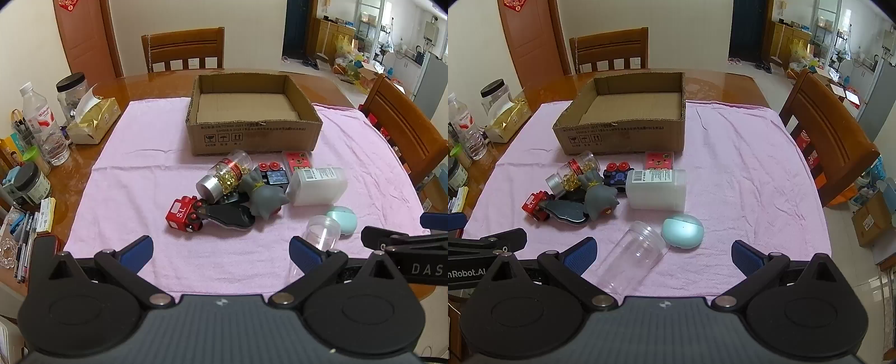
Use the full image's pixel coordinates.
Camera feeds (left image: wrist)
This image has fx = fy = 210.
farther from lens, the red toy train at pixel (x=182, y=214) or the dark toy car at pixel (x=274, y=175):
the dark toy car
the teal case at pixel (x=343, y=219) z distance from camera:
28 centimetres
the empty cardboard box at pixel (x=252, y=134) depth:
36 centimetres
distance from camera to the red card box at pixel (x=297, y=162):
38 centimetres
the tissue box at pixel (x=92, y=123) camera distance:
41 centimetres
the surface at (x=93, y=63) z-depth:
143 centimetres
